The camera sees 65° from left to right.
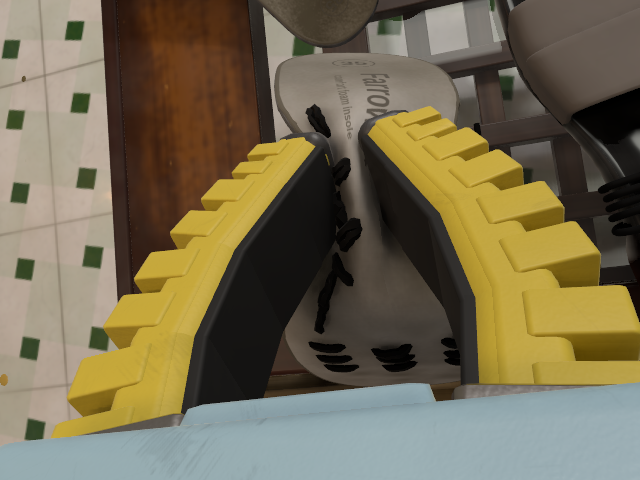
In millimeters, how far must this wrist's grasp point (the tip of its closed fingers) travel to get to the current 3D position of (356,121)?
14

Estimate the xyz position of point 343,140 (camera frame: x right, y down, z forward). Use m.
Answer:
(0.006, -0.026, 0.134)

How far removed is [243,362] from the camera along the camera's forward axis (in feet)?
0.320

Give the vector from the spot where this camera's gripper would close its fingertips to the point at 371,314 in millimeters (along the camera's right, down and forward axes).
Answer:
(5, 38, 0)

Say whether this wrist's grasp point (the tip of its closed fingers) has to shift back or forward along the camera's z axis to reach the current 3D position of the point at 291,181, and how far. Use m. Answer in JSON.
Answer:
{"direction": "back", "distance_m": 0.020}

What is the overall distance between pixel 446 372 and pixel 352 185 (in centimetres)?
9.9

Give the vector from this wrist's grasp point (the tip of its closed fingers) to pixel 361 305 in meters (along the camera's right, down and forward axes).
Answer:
(0.002, 0.036, -0.001)

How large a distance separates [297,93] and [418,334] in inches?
3.15

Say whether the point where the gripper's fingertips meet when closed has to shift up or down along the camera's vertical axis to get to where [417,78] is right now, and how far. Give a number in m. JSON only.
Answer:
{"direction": "up", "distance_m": 0.035}

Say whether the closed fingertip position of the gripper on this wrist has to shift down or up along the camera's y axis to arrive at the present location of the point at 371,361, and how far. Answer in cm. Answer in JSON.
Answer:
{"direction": "down", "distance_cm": 5.8}

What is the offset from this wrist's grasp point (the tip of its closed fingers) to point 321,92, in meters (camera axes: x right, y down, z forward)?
(-0.009, -0.026, 0.012)

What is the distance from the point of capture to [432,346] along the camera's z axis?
0.155m

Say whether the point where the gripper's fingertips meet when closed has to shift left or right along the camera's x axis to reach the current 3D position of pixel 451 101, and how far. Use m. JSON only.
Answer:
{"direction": "right", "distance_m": 0.031}

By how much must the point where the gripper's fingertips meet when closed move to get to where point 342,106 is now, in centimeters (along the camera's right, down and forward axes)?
(-0.3, -2.0, 0.4)

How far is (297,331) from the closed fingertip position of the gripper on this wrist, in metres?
0.053

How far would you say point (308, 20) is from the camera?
26.9 cm

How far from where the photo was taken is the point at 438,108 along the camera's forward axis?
152mm

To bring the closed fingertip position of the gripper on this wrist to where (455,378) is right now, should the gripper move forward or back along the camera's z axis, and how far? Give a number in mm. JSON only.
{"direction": "forward", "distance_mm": 65}

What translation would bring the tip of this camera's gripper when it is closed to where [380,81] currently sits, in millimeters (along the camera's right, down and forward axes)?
(10, -32, 19)
